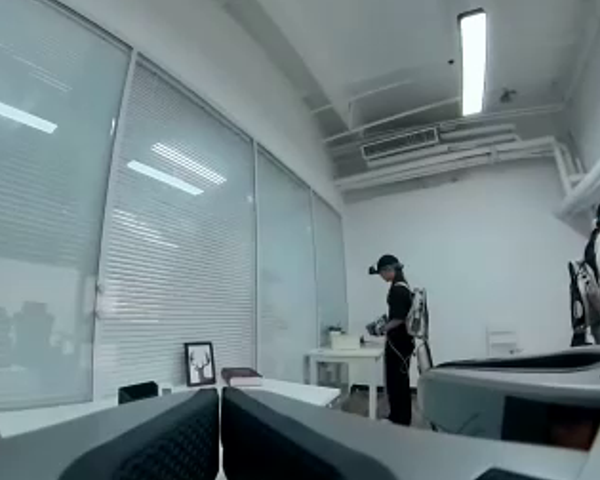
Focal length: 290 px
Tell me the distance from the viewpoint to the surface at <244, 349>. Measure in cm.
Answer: Close to 168.7 centimeters.
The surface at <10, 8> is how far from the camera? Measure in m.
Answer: About 0.588 meters from the camera.
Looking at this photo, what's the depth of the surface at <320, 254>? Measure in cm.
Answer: The camera is 315.7 centimeters from the surface at <320, 254>.
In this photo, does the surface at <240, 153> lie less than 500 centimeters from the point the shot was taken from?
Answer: Yes
